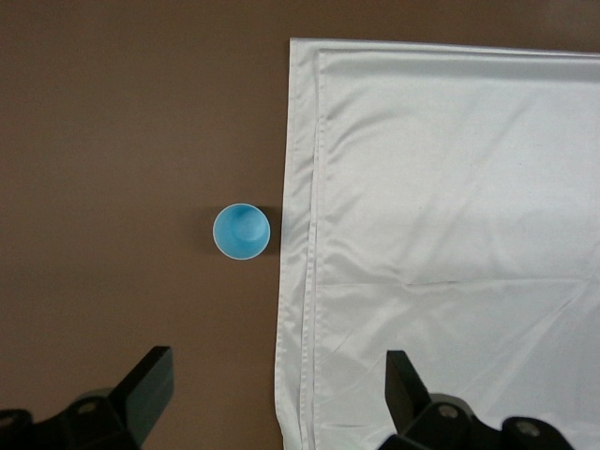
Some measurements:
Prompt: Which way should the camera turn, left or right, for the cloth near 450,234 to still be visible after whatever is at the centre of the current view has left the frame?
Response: Right

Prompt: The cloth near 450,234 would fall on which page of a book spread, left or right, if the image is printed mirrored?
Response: Left

